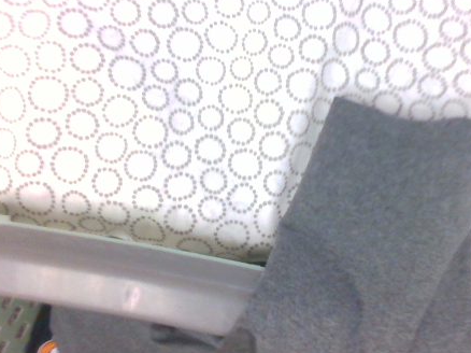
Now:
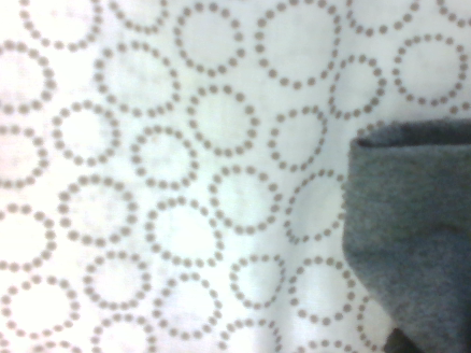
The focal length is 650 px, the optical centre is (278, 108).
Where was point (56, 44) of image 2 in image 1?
[205, 82]
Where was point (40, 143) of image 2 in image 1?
[192, 120]
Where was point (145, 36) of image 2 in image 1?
[240, 83]
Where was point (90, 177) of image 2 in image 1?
[210, 137]
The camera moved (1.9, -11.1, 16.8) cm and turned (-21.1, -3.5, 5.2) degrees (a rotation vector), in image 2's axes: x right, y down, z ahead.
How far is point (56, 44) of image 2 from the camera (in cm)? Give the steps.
Match in image 1: (205, 82)
Lens distortion: small
Without the rotation = (205, 82) rotated by (21.1, 3.5, -5.2) degrees = (227, -166)
Shift in y = -166 − 44 = -210 px
Pixels from centre = -166 − 108 = -274 px
Depth = (focal length × move down − pixels from centre × move ahead) ÷ shift = (650 × (-11.1) − (-274) × 16.8) ÷ (-210) = (-7215 − (-4603.2)) ÷ (-210) = -2611.8 ÷ (-210) = 12.4 cm
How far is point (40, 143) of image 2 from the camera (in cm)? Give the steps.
Match in image 1: (192, 120)
Lens distortion: small
Without the rotation = (192, 120) rotated by (21.1, 3.5, -5.2) degrees = (219, -121)
Shift in y = -121 − 143 = -264 px
Pixels from centre = -121 − 108 = -229 px
Depth = (focal length × move down − pixels from centre × move ahead) ÷ shift = (650 × (-11.1) − (-229) × 16.8) ÷ (-264) = (-7215 − (-3847.2)) ÷ (-264) = -3367.8 ÷ (-264) = 12.8 cm
